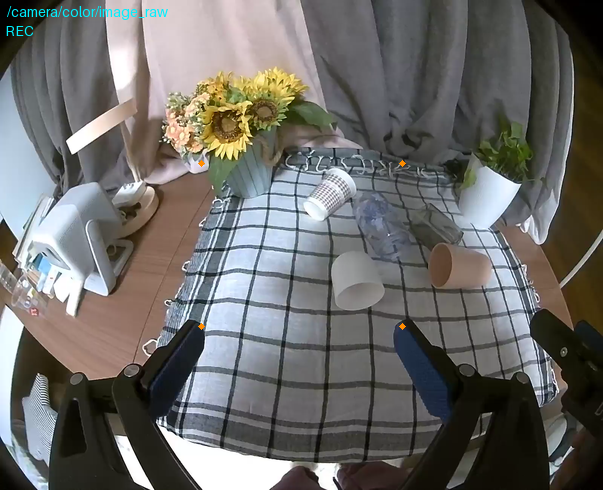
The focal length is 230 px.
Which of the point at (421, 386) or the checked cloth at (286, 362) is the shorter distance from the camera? point at (421, 386)
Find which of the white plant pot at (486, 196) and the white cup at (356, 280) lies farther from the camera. white plant pot
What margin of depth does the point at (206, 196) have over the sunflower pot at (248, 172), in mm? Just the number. 86
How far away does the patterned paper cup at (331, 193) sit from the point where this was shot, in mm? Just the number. 416
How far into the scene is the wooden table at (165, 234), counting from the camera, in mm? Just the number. 448
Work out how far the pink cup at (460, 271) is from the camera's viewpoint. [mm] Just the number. 292
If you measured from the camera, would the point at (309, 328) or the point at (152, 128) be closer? point at (309, 328)
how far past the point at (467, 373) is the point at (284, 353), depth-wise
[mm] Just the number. 230
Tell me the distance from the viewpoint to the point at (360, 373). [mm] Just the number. 266
